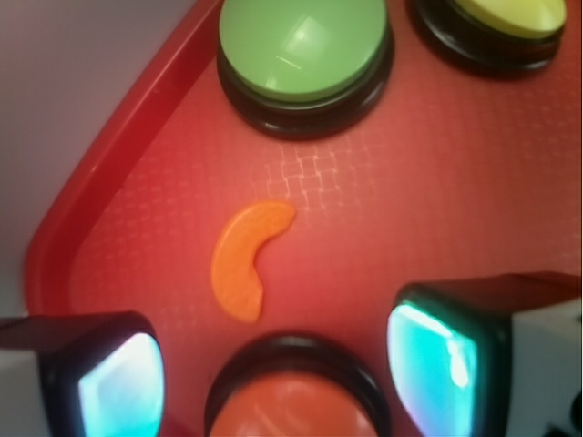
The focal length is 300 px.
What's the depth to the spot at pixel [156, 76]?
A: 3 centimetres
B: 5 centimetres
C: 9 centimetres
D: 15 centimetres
D
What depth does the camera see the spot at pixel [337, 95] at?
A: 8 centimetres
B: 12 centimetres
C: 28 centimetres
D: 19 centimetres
B
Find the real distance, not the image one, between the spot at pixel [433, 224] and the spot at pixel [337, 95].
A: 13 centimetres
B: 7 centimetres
B
